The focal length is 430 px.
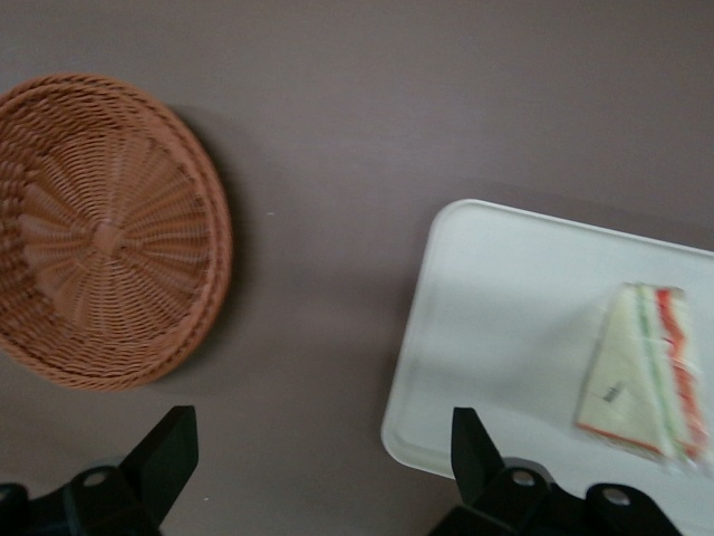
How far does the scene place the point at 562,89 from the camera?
366 millimetres

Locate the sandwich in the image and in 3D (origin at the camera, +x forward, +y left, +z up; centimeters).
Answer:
(647, 374), at (37.7, -25.3, -8.8)

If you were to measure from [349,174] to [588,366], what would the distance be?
0.918ft

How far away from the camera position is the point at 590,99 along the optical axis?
0.364 meters

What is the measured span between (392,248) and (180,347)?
0.709 ft

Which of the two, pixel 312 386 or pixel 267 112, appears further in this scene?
pixel 312 386

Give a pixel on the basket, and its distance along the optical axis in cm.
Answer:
(100, 229), 43.5 cm

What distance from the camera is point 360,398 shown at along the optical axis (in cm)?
43.4

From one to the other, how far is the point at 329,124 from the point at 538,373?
0.300 m

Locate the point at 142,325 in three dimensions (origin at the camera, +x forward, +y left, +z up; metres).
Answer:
(0.443, 0.224, -0.053)

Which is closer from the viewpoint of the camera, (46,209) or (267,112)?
(267,112)

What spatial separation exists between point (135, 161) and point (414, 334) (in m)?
0.319

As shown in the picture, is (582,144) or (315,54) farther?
(315,54)

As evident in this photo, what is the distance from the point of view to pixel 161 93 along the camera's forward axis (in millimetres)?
420

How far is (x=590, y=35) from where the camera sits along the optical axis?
35.8 centimetres

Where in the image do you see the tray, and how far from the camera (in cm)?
(491, 324), 40.0 cm

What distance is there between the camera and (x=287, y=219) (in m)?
0.418

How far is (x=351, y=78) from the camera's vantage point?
0.392m

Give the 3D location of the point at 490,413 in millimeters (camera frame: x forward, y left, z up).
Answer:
(411, -124, -133)

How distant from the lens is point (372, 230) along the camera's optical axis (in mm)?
408
